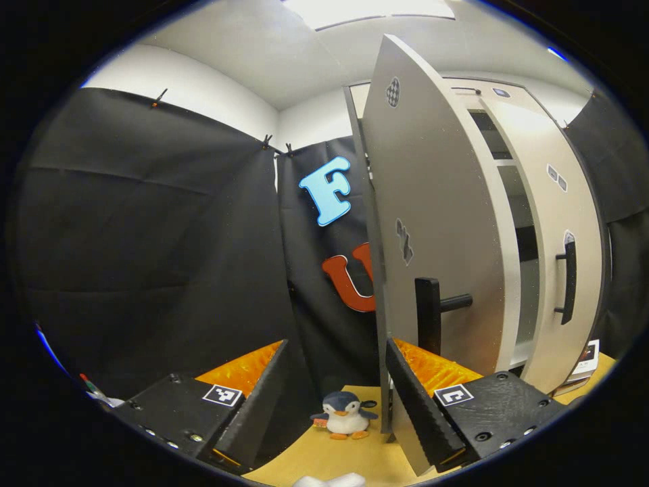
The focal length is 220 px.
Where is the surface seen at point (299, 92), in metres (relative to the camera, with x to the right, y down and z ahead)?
(-0.236, -1.430, 1.380)

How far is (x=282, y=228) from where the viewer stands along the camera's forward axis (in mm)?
1009

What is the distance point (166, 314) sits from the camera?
49.7cm

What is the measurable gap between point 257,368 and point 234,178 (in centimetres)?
87.4

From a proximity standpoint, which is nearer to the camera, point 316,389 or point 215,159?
point 215,159

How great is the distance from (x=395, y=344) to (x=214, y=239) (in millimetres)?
731

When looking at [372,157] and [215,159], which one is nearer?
[372,157]

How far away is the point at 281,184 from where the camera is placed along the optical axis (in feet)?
3.442

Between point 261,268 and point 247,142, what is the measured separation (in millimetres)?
653

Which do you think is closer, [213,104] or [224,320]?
[224,320]

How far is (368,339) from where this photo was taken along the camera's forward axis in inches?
33.89

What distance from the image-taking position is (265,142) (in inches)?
38.09

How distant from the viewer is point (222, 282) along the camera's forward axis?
0.695m

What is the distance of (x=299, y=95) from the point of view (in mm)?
1422

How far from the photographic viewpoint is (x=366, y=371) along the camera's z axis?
854 millimetres

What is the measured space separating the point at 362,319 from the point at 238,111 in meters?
1.672

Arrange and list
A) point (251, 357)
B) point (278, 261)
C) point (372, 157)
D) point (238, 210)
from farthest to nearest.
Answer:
1. point (278, 261)
2. point (238, 210)
3. point (372, 157)
4. point (251, 357)

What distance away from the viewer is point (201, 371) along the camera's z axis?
0.515m

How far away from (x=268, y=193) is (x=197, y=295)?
606 millimetres

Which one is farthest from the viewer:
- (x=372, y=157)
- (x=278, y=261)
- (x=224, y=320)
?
(x=278, y=261)

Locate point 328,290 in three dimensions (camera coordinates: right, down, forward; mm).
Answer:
(15, 236, 934)

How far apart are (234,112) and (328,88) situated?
2.622ft

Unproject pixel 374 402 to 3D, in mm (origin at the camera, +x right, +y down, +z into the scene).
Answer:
(170, 664, 571)
